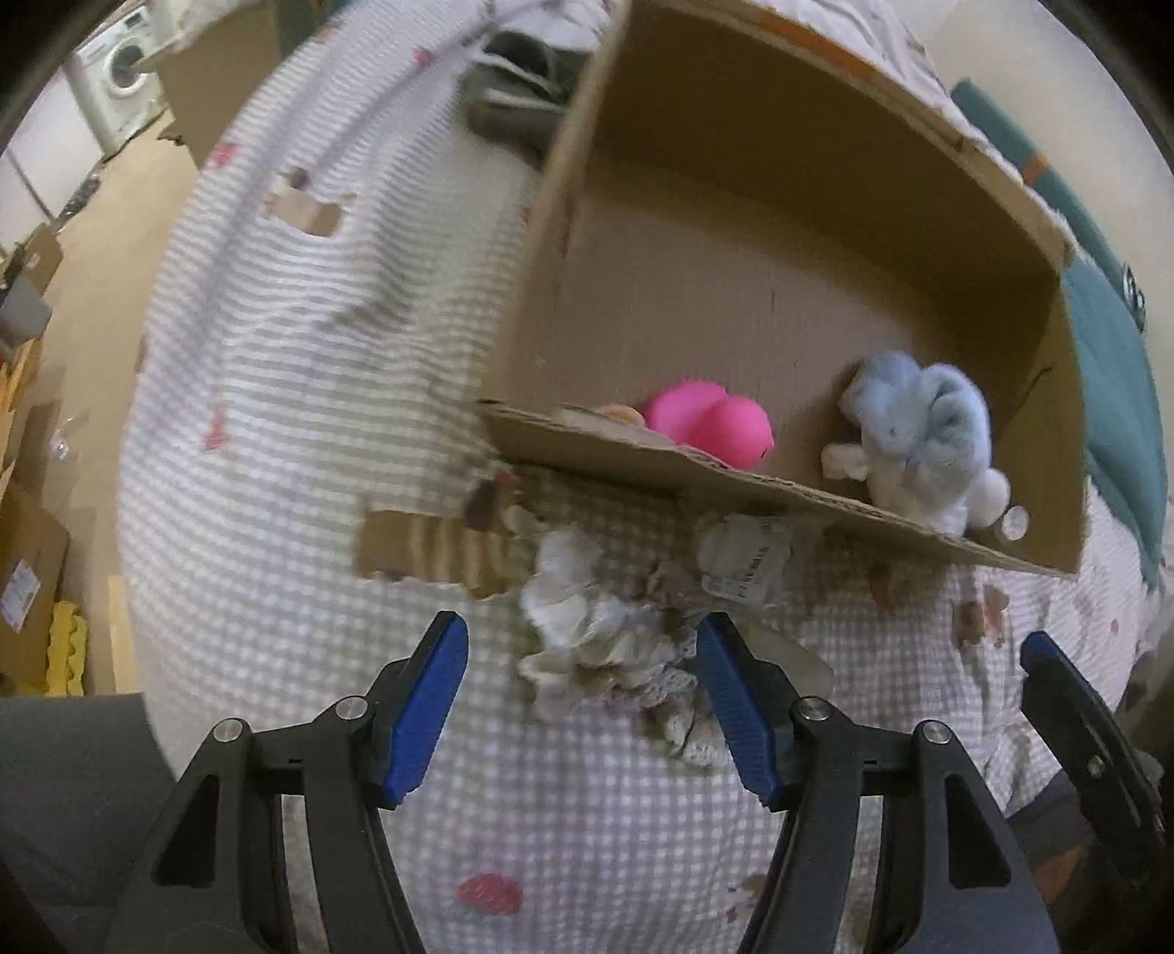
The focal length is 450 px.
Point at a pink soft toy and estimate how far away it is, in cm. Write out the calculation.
Position in the image: (706, 419)
Edge pixels: (656, 396), (773, 445)
Span in the image = √((773 - 656)² + (445 - 396)²) = 127 px
Actual span ≈ 4.9 cm
Distance from the camera = focal length · actual span / span in the image = 450 · 4.9 / 127 = 17.4 cm
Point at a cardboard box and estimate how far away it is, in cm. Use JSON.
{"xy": [752, 213], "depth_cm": 20.0}
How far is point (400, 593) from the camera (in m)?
0.149
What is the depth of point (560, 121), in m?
0.199
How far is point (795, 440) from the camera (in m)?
0.196
